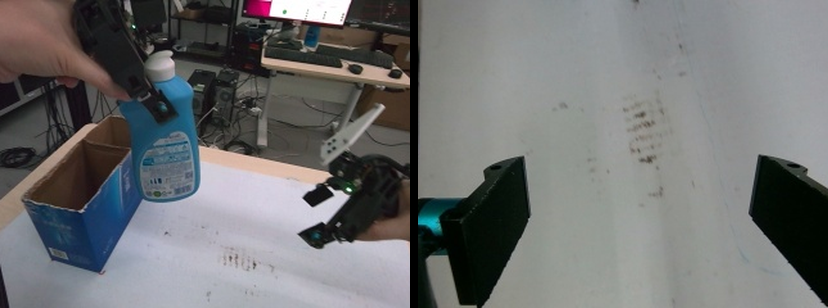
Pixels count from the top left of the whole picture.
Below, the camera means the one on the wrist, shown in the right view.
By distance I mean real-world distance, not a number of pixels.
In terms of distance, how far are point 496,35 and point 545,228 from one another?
8.86 inches

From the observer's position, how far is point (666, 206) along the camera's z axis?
0.847 ft

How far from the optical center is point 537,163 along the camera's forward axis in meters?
0.274

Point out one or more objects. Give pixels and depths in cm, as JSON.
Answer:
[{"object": "stained sheet", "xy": [645, 129], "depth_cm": 27.6}]

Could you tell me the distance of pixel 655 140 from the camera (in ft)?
0.895

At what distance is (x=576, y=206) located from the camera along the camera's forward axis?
263 mm

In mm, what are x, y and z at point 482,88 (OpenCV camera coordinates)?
(-154, -71, 297)

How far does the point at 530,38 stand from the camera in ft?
1.010

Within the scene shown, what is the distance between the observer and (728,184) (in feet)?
0.851

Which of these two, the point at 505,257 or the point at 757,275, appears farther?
the point at 757,275

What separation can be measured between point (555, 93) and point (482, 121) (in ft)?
0.274

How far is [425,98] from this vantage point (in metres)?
0.300

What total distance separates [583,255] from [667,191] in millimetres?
96

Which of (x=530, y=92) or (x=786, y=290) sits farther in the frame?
(x=530, y=92)

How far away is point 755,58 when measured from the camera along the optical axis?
0.939 ft

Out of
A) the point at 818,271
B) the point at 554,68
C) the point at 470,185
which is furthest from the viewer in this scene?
the point at 554,68

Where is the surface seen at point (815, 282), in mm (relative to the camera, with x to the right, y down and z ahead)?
(52, 35, 78)

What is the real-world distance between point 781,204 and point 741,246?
17.7cm
